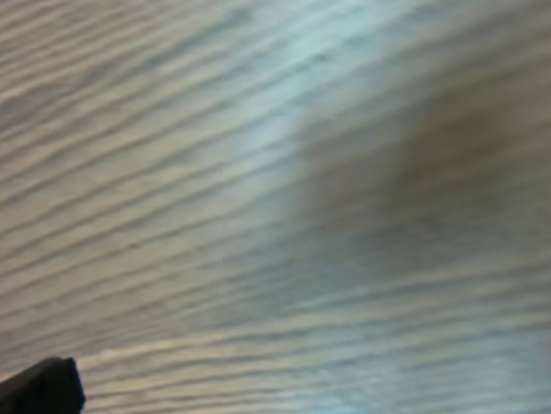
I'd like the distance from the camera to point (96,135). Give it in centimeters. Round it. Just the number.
22
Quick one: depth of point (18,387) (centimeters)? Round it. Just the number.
8
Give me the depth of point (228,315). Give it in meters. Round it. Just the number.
0.23
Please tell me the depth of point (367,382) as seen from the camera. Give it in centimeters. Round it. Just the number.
23
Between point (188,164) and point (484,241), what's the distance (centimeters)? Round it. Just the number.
12
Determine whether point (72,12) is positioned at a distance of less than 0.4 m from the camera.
yes
